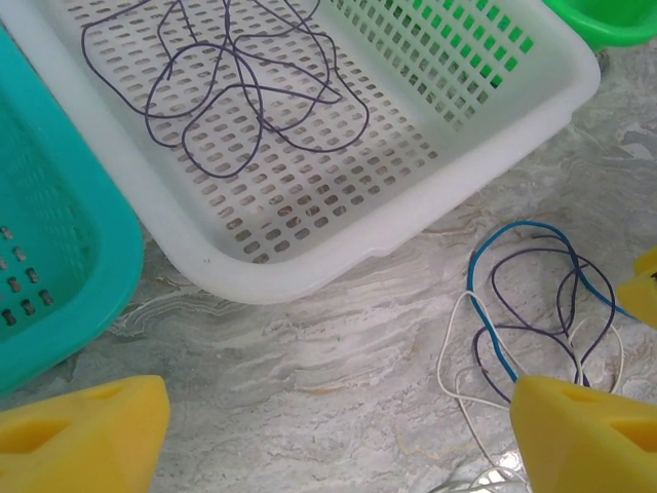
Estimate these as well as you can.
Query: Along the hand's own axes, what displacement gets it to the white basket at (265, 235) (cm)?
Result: Go 4.5 cm to the left, 3.0 cm down and 16.0 cm forward.
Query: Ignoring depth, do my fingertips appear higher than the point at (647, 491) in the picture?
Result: Yes.
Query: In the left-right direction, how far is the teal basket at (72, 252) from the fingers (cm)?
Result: Close to 11.9 cm to the left.
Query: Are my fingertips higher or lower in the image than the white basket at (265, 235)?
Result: The fingertips are lower in the image.
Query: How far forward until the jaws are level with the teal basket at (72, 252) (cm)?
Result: Something like 9.0 cm.
